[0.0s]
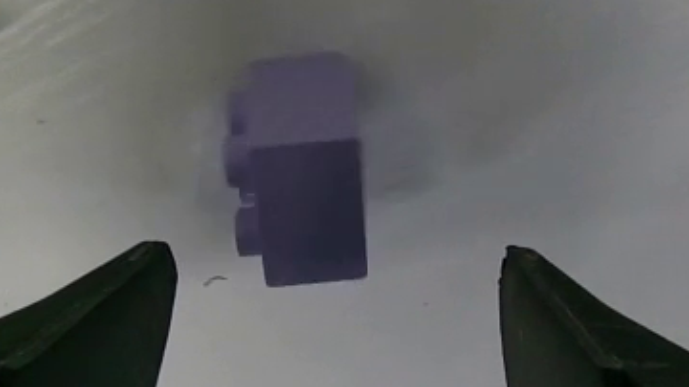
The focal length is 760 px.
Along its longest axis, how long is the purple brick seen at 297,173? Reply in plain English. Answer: I'd put the purple brick seen at 297,173 at 4.3 centimeters.
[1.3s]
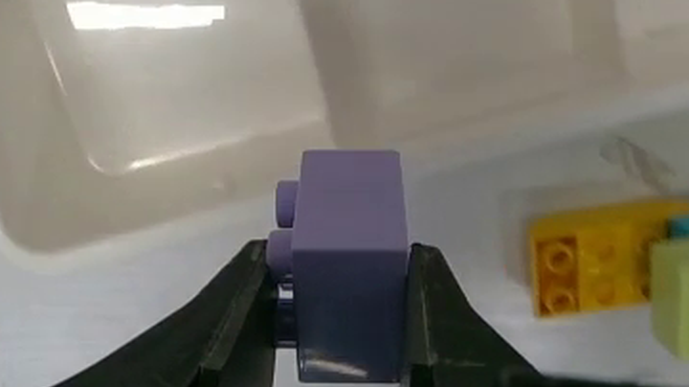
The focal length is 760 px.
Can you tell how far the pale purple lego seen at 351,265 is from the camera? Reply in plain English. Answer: 12.7 centimeters, roughly.
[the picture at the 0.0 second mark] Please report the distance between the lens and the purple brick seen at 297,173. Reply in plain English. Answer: The camera is 12.8 centimeters from the purple brick seen at 297,173.
